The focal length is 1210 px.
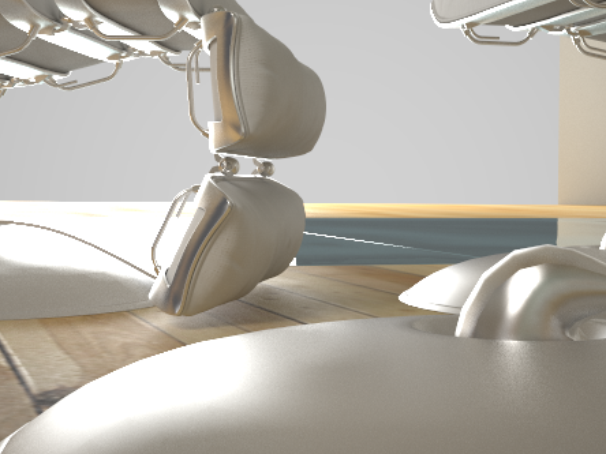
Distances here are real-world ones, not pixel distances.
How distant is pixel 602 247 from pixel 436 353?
94 cm

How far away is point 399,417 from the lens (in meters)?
0.49

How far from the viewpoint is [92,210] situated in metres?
5.15

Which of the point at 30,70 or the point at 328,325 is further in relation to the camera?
the point at 30,70

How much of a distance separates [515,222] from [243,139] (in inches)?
127

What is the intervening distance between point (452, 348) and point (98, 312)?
2.47ft

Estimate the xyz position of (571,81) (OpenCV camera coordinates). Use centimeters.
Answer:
(176, -96, 790)

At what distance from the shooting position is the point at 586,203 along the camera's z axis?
7.97 metres

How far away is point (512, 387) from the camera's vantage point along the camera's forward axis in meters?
0.51

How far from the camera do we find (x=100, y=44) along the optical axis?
1441mm

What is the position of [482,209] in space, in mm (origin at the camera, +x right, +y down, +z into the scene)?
(943, -94, 6344)

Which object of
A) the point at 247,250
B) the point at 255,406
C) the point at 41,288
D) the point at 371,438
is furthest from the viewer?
the point at 41,288

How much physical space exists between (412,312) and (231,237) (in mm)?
271

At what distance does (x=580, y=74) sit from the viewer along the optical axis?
26.0 ft

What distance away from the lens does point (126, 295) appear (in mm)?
1333

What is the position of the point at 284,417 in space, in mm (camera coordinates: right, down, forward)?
(-7, 78, 499)

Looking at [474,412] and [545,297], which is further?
[545,297]

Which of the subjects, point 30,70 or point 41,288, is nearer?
point 41,288

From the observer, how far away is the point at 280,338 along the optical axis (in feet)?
2.13

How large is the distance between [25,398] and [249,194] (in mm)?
527

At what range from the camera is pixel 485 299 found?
62cm

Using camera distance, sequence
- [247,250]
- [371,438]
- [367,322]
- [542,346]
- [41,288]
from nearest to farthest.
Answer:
[371,438], [542,346], [367,322], [247,250], [41,288]

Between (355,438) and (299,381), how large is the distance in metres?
0.08
